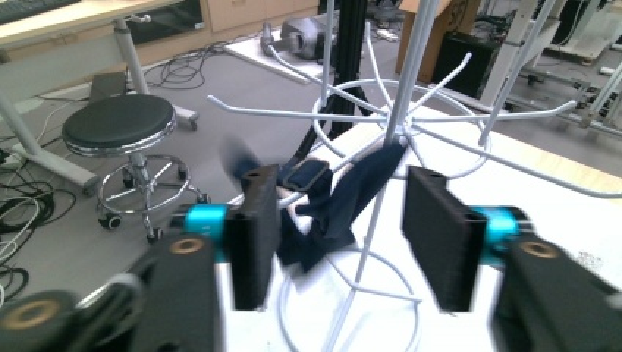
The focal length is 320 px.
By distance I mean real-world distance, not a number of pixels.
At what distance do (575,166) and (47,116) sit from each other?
2.245m

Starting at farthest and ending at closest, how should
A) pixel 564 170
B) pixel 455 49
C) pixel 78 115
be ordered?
pixel 455 49
pixel 78 115
pixel 564 170

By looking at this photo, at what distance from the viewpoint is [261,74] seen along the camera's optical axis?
2192 mm

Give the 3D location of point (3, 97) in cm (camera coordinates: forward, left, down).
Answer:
(121.5, 118.0, -30.0)

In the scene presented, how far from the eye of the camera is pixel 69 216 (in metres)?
1.199

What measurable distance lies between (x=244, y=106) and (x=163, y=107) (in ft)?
2.873

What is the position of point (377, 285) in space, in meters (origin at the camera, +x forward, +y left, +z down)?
(0.327, -0.068, 0.113)

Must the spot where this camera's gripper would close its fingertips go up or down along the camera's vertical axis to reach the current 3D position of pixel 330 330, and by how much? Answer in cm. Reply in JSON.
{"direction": "down", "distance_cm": 13.5}

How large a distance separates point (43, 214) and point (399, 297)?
1413 millimetres

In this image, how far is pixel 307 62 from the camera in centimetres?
225.7

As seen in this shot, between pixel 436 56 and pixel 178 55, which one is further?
pixel 178 55

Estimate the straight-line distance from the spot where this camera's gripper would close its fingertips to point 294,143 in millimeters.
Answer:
1502

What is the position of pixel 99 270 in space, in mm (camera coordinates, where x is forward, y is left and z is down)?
(1031, 692, 310)

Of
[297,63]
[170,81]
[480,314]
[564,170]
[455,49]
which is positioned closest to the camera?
[480,314]

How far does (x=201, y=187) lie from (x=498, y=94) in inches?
66.89

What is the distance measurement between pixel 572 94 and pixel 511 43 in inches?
32.52

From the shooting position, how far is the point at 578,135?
5.723 ft

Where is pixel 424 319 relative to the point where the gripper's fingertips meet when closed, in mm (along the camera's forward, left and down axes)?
(188, -98, 129)

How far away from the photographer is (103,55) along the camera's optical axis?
1508 millimetres

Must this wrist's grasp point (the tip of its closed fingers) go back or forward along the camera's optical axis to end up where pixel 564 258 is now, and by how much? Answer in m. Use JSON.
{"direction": "back", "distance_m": 0.049}

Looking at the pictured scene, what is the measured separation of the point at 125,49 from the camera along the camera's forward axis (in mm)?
1534

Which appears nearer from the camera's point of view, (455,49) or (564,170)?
(564,170)

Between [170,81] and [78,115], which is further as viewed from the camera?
[170,81]

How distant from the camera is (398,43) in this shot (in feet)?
8.885

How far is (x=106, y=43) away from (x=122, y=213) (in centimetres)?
93.2

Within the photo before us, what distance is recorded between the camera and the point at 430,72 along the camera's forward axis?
2.025 m

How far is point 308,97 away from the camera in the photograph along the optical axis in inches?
77.27
